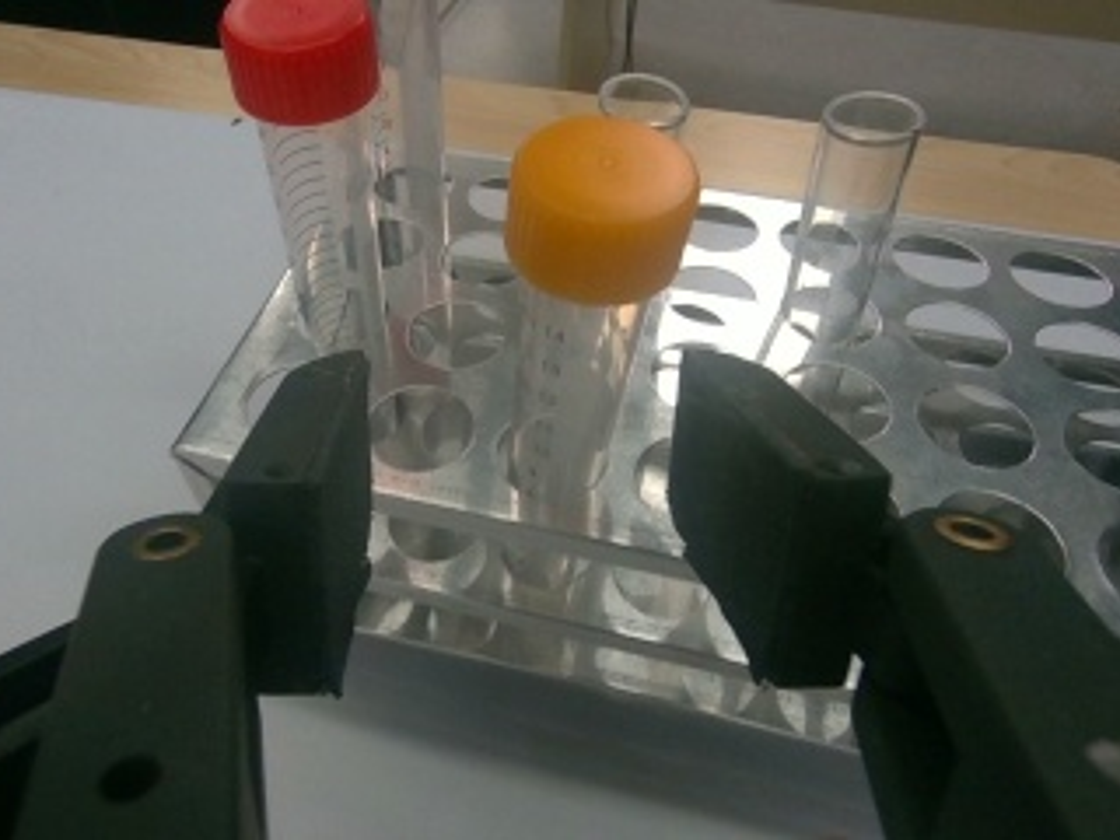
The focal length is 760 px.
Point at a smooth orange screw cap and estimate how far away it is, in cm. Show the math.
Position in the image: (607, 183)
Edge pixels: (508, 199), (692, 222)
Apparent size = √((692 − 508)² + (222 − 199)²) = 185 px
Physical size ≈ 2.0 cm
Distance from the camera = focal length × physical size / apparent size = 760 × 2.0 / 185 = 8.2 cm
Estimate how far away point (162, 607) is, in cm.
6.4
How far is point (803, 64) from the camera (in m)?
1.824
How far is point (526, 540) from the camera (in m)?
0.124
